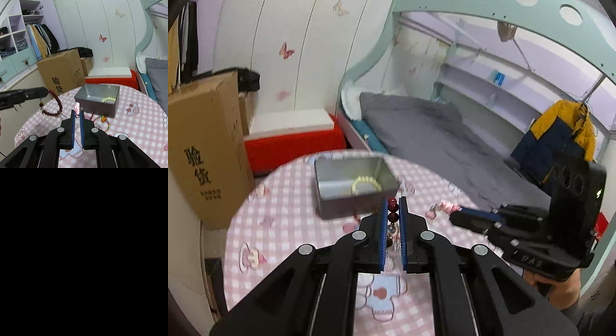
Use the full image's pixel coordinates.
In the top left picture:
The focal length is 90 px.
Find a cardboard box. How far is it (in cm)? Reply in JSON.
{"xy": [62, 77], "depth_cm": 96.0}
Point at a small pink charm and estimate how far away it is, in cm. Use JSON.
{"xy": [77, 109], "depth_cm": 12.3}
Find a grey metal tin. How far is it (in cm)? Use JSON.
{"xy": [97, 102], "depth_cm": 25.9}
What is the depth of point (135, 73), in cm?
115.3
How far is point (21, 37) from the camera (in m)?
0.939
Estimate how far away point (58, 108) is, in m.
0.376
